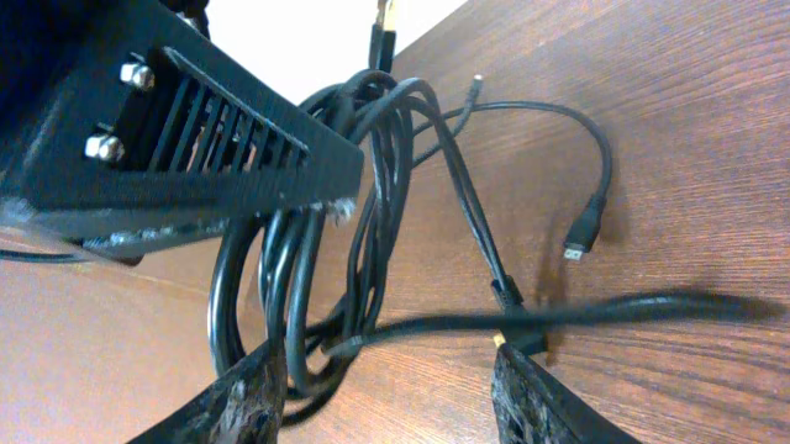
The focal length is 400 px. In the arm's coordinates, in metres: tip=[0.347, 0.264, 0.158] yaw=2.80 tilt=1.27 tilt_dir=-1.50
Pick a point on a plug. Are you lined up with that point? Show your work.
Plug: at (583, 233)
Where the gripper would land, going straight down: (691, 437)
Error right in the image ≈ -0.012 m
Error up in the image ≈ 0.112 m
Image right, in the arm's axes = (cos(yaw), sin(yaw)) = (cos(2.80), sin(2.80)) = (-0.942, 0.335)
Image up, in the arm's axes = (-sin(yaw), cos(yaw)) = (-0.335, -0.942)
Move = error right · image right + error up · image up = -0.012 · (-0.942, 0.335) + 0.112 · (-0.335, -0.942) = (-0.026, -0.110) m
Goal = tip + move = (0.347, 0.264) + (-0.026, -0.110) = (0.321, 0.154) m
Distance to move = √((-0.026)² + (-0.110)²) = 0.113 m
Lined up (within 0.02 m)? 0.113 ≥ 0.02, so no
